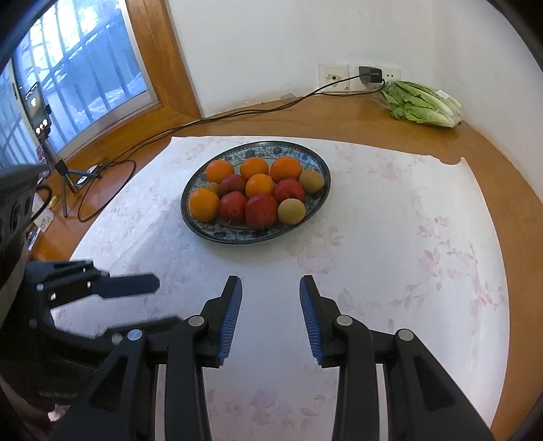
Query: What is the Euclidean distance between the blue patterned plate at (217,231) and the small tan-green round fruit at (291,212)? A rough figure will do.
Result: About 8 cm, straight-line.
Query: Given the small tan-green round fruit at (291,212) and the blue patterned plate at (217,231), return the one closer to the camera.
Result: The small tan-green round fruit, it seems.
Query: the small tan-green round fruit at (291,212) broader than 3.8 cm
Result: No.
